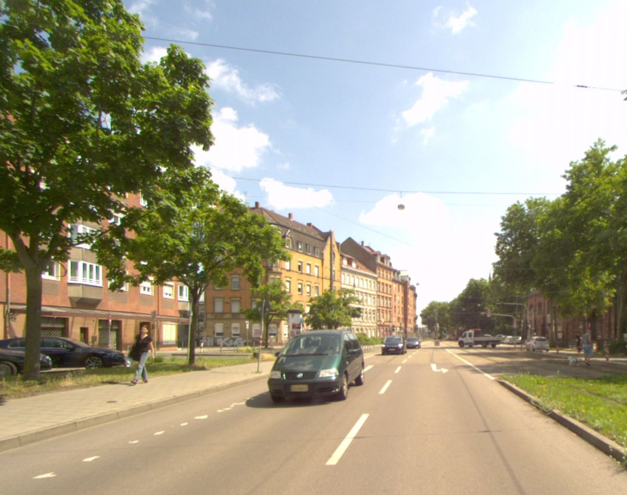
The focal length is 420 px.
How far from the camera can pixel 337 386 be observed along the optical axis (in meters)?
9.24

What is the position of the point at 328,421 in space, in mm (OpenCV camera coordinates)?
(301, 3367, 7900)

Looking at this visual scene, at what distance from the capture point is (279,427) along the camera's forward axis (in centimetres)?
772

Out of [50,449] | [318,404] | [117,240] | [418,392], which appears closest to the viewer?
[50,449]

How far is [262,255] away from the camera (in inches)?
708

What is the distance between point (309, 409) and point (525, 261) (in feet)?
149

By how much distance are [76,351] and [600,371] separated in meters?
21.1

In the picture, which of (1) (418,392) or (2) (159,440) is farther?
(1) (418,392)

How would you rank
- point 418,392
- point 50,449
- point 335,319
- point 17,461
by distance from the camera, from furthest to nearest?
point 335,319
point 418,392
point 50,449
point 17,461

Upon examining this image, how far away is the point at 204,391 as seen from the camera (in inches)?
503

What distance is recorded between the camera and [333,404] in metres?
9.74

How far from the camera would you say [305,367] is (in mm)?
9486

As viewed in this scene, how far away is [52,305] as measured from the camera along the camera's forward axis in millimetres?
34166

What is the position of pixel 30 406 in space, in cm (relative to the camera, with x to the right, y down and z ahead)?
(-596, 359, 1052)

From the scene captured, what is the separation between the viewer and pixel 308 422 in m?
7.91

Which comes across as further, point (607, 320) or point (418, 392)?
point (607, 320)

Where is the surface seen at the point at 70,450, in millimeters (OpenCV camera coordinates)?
(-3714, 3254, 7295)

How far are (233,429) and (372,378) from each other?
805 cm

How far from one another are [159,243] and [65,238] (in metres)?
2.32

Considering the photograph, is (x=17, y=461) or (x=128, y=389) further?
(x=128, y=389)

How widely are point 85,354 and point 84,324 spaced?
63.5 ft

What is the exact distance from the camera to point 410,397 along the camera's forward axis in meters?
10.1

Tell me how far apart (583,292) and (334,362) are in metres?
47.2
